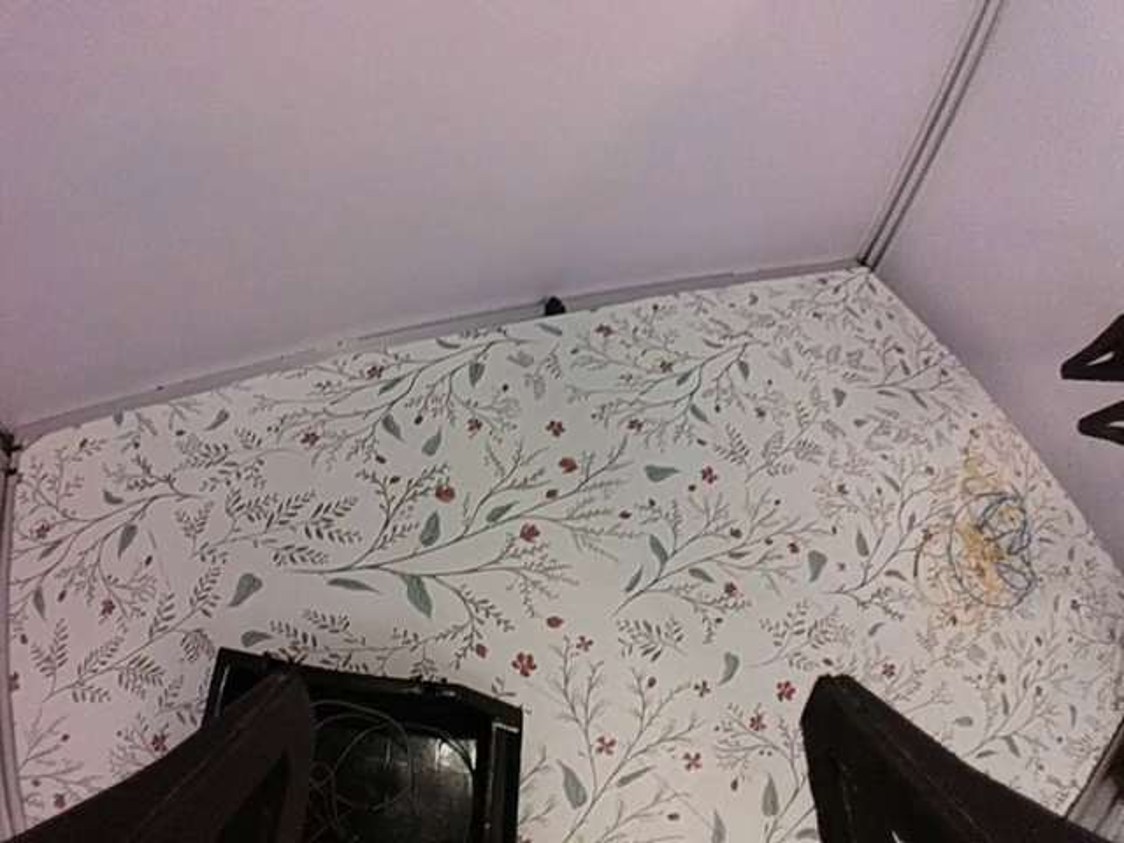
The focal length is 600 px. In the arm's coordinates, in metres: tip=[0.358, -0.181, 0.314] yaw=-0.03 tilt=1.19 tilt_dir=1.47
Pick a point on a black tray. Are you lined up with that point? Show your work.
Black tray: pixel (415, 763)
Where the gripper would land if lowered straight down: (477, 815)
Offset right in the picture ≈ -0.040 m
Offset up in the picture ≈ 0.034 m
Picture right, in the arm's axes = (cos(yaw), sin(yaw)) = (cos(-0.03), sin(-0.03)) = (1.000, -0.030)
Picture up, in the arm's axes = (-sin(yaw), cos(yaw)) = (0.030, 1.000)
Move = offset right * picture right + offset up * picture up = -0.040 * (1.000, -0.030) + 0.034 * (0.030, 1.000) = (-0.039, 0.035) m
Goal = tip + move = (0.358, -0.181) + (-0.039, 0.035) = (0.319, -0.146) m
Distance to move = sqrt((-0.039)^2 + 0.035^2) = 0.052 m
Lined up (within 0.02 m)? 0.052 >= 0.02, so no
